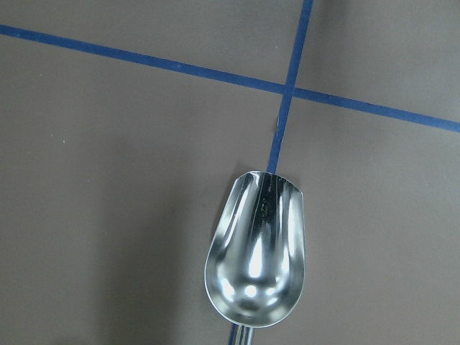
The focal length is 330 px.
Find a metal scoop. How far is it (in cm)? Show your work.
Pixel: (255, 252)
Endpoints: (244, 325), (274, 174)
Apparent span = √((274 - 244)² + (325 - 174)²) = 154 px
Real span ≈ 15.1 cm
Distance from the camera = focal length · real span / apparent span = 330 · 15.1 / 154 = 32.4 cm
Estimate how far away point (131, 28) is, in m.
0.346
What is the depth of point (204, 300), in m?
0.358
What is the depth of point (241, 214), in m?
0.336
